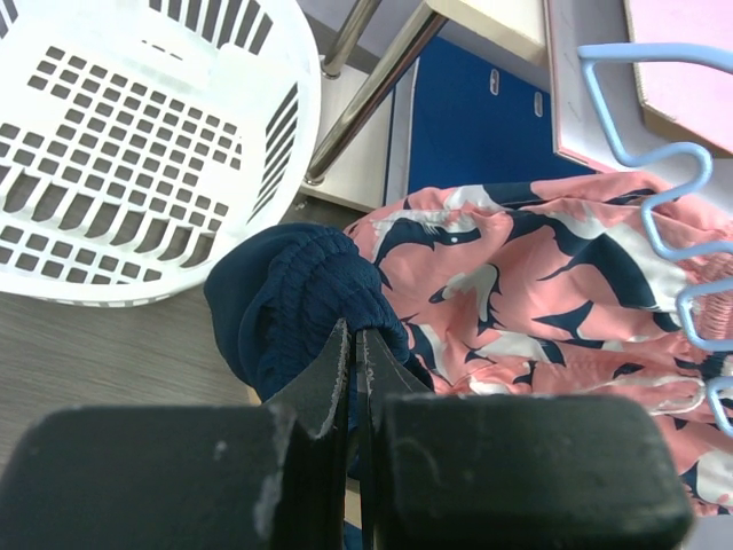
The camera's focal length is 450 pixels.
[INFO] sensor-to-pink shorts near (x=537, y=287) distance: 12.0 inches
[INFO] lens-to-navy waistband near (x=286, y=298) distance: 6.6 inches
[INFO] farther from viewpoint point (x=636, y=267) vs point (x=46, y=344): point (x=46, y=344)
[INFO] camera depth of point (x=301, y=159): 16.5 inches
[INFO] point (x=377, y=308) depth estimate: 5.9 inches
